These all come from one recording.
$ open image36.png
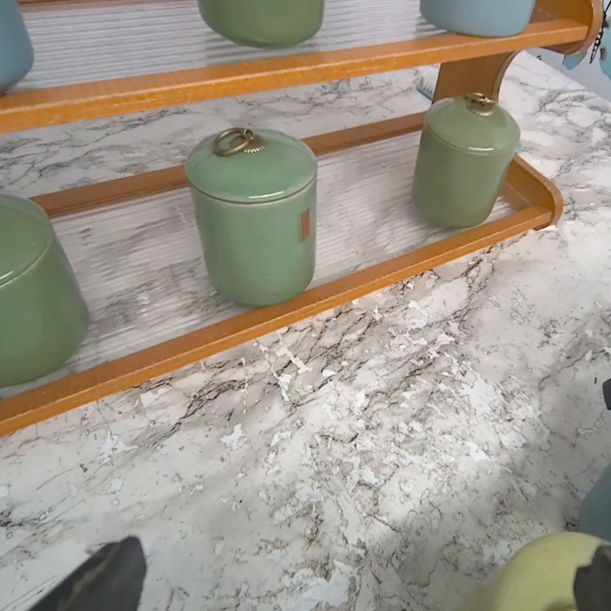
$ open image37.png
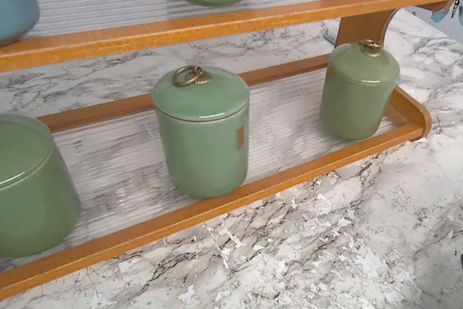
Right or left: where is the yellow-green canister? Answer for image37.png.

Right

